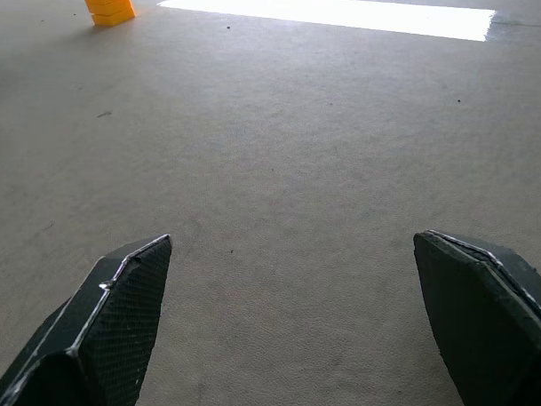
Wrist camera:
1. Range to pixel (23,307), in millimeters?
roughly 121 mm
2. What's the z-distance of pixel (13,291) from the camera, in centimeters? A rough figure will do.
roughly 13 cm
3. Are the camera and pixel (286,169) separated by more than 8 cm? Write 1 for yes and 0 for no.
1
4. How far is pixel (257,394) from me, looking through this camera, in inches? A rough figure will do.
roughly 4 in
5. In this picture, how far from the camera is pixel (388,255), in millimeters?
roughly 118 mm
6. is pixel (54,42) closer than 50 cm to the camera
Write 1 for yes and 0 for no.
1
